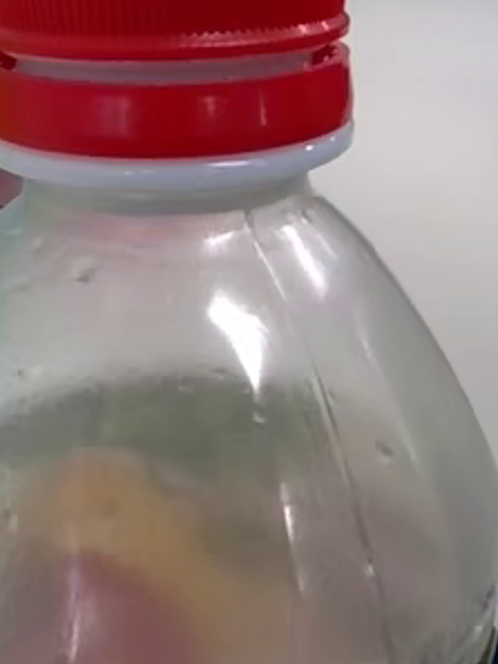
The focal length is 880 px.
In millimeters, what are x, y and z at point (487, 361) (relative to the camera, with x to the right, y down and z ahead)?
(97, 11, 365)

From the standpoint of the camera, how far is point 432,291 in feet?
1.318

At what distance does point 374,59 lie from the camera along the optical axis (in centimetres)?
62.5

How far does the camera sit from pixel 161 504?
0.095 m

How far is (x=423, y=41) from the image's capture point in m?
0.666

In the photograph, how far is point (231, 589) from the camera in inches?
3.74

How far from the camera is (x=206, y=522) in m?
0.095

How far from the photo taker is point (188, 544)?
95 millimetres

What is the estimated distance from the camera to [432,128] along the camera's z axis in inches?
21.38

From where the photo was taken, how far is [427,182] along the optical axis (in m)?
0.486
